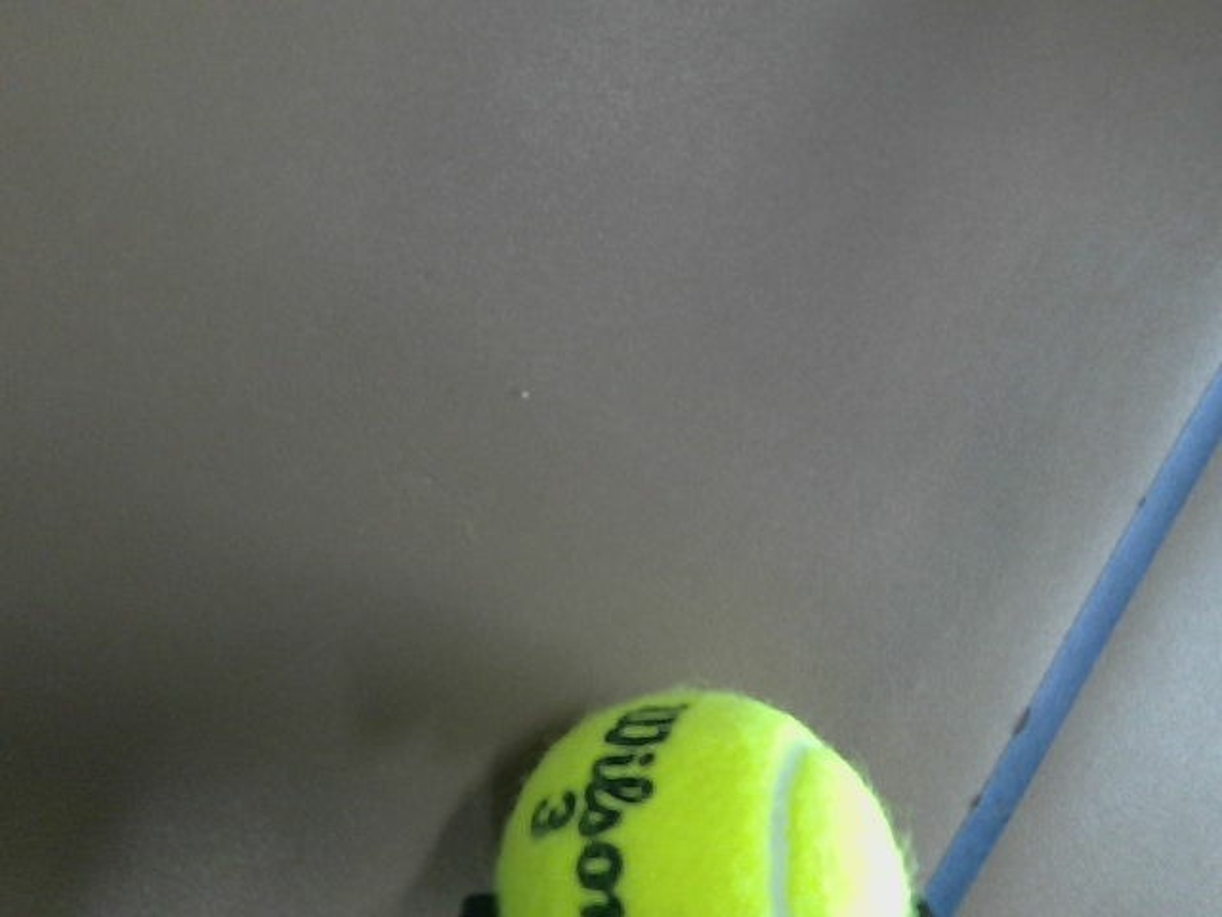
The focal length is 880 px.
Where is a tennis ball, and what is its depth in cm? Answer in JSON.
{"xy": [684, 803], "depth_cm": 12.5}
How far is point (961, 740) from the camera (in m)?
0.194
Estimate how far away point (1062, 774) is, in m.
0.202
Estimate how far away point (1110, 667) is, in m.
0.202
